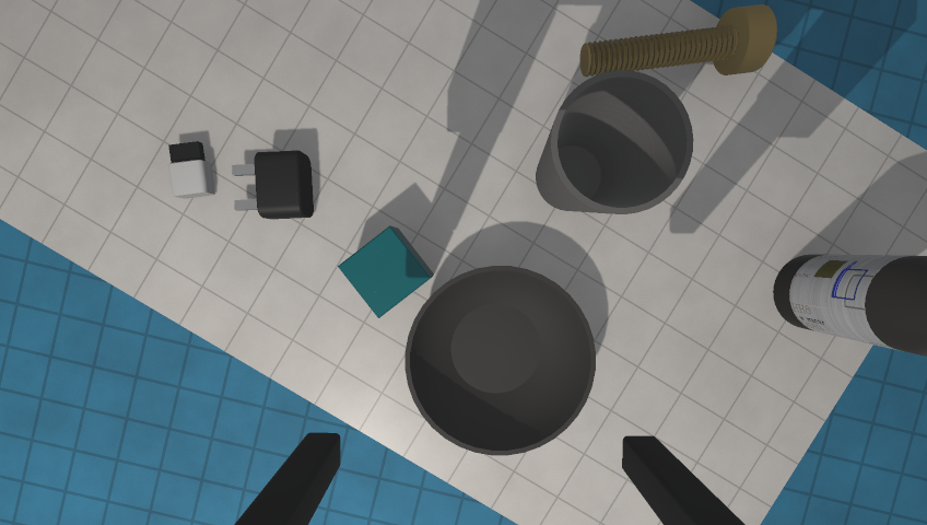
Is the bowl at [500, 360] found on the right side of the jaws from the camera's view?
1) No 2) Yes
2)
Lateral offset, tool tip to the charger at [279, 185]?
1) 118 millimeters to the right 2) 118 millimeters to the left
2)
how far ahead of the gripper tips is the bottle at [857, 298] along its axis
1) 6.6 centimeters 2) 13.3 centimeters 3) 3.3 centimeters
1)
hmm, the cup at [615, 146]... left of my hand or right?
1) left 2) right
2)
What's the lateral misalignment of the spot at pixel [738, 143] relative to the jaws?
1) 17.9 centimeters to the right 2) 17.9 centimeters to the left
1)
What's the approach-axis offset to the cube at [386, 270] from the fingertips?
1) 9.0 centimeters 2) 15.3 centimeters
1)
